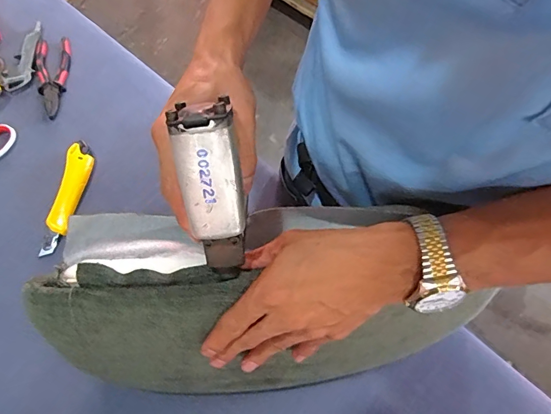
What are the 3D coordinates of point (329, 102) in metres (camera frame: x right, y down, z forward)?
(0.042, -0.086, 0.340)

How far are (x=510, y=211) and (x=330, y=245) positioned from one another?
110 millimetres

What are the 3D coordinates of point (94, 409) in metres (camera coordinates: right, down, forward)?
(-0.211, 0.237, 0.433)

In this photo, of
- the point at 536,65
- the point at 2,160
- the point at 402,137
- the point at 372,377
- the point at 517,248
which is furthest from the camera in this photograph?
the point at 2,160

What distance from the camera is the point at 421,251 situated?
0.265 m

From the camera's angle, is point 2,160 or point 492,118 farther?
point 2,160

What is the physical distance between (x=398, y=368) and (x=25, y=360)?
0.441 metres

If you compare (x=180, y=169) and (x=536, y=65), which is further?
(x=180, y=169)

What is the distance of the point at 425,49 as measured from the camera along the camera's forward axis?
247 millimetres

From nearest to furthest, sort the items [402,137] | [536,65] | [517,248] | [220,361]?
1. [536,65]
2. [517,248]
3. [402,137]
4. [220,361]

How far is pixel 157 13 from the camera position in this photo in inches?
65.99

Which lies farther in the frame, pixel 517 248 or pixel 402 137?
pixel 402 137

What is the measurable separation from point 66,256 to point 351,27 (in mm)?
283

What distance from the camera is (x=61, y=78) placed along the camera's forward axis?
0.591 m

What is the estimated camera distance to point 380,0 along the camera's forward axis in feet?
0.816

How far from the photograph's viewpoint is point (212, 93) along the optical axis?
0.290 m

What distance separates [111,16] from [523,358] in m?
1.939

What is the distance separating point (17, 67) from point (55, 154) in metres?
0.182

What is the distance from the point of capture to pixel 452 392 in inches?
18.68

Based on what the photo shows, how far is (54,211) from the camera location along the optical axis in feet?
1.652

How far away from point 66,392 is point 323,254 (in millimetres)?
365

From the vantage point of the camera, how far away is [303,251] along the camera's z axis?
0.289 meters

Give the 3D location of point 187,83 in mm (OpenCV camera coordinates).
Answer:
(-68, -94, 301)
